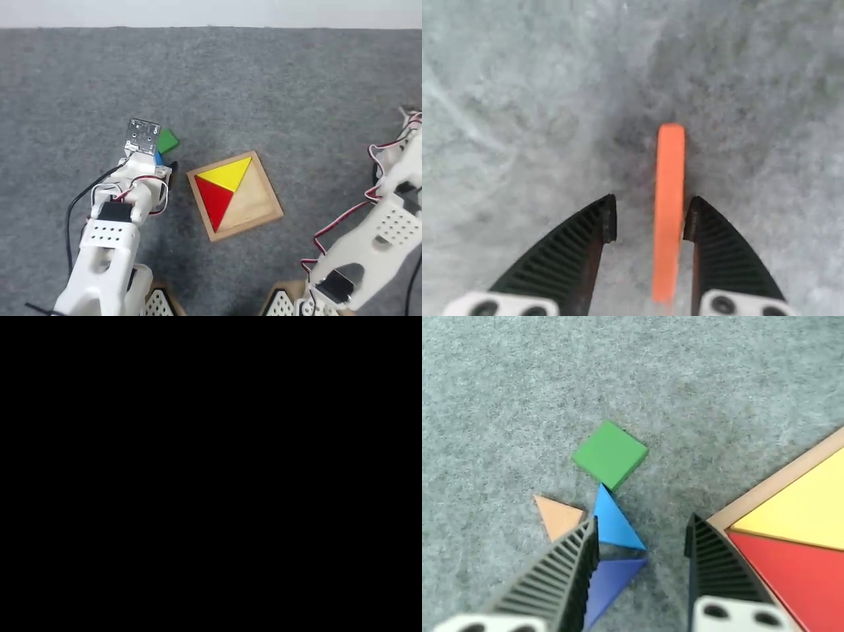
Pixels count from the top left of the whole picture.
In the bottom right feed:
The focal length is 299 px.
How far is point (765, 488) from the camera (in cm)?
15.9
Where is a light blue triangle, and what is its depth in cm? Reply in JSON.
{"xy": [613, 523], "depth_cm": 15.8}
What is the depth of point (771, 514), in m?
0.15
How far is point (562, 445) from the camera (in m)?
0.19
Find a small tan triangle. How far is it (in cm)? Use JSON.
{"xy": [556, 516], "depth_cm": 16.2}
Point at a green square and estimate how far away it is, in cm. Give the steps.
Position in the image: (610, 454)
Edges: (587, 437), (632, 471)
Apparent span = √((632 − 587)² + (471 − 437)²) = 56 px
Real span ≈ 3.3 cm
Distance from the camera = focal length × real span / apparent span = 299 × 3.3 / 56 = 17.6 cm
